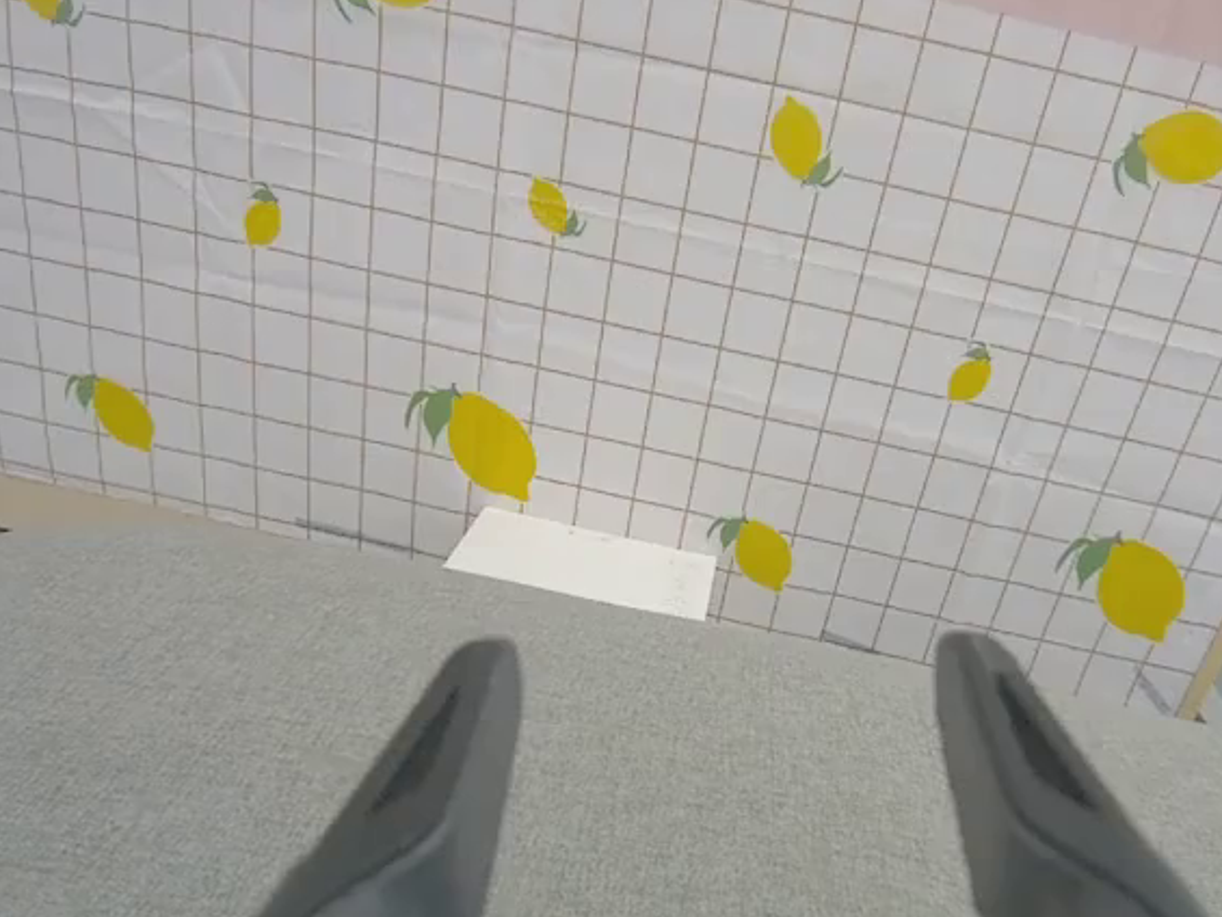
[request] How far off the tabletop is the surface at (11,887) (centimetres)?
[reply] 0.0 cm
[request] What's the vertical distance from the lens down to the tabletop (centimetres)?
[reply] 21.5 cm
